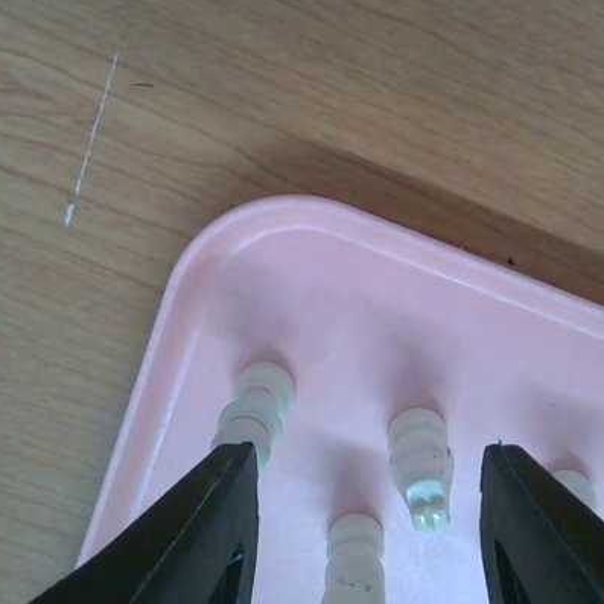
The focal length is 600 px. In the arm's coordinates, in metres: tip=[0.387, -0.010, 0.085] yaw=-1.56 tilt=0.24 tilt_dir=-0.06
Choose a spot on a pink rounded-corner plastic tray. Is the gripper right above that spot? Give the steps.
Pink rounded-corner plastic tray: pixel (388, 320)
Going straight down, the gripper lands at: (367, 344)
Gap right in the picture ~ 0.005 m
Gap up in the picture ~ 0.007 m
Picture right, in the arm's axes = (cos(yaw), sin(yaw)) = (cos(-1.56), sin(-1.56)) = (0.011, -1.000)
Picture up, in the arm's axes = (-sin(yaw), cos(yaw)) = (1.000, 0.011)
Move = gap right * picture right + gap up * picture up = 0.005 * (0.011, -1.000) + 0.007 * (1.000, 0.011) = (0.007, -0.005) m
Goal = tip + move = (0.387, -0.010) + (0.007, -0.005) = (0.394, -0.015) m
Distance to move = sqrt(0.007**2 + (-0.005)**2) = 0.009 m
Lined up (within 0.02 m)? 0.009 < 0.02, so yes
